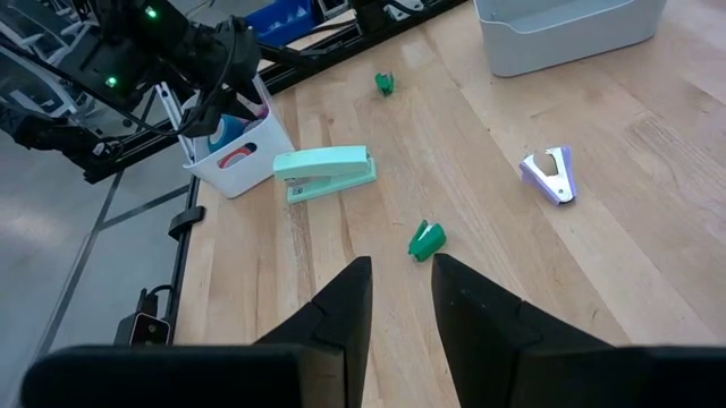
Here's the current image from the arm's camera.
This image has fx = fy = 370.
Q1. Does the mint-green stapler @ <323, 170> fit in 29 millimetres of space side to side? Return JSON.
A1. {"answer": false}

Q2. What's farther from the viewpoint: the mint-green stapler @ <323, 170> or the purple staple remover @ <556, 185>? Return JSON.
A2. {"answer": "mint-green stapler"}

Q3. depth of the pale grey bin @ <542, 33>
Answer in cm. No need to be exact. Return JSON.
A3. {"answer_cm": 41}

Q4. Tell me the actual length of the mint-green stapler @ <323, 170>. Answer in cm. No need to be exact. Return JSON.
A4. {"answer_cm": 11}

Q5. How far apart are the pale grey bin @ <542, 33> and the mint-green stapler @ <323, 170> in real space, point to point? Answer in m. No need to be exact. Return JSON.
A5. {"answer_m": 0.29}

